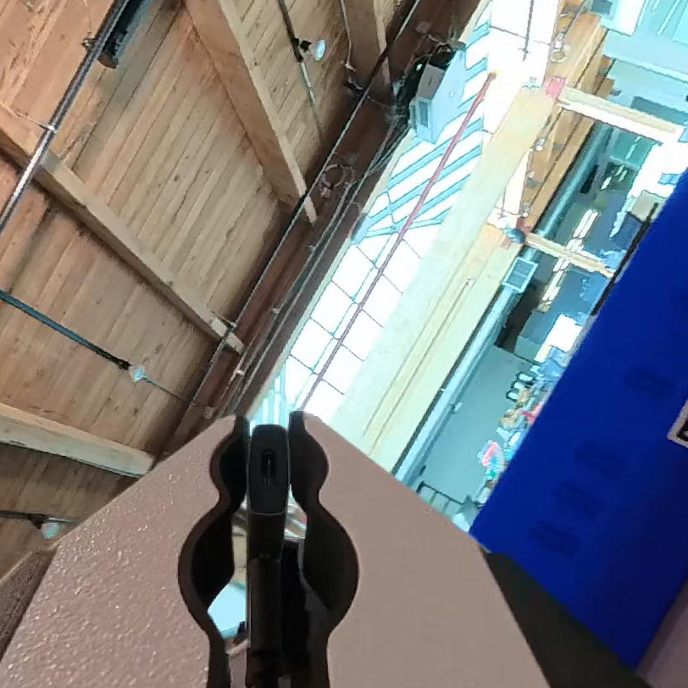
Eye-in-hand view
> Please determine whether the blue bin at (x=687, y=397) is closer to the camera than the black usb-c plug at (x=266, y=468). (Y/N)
N
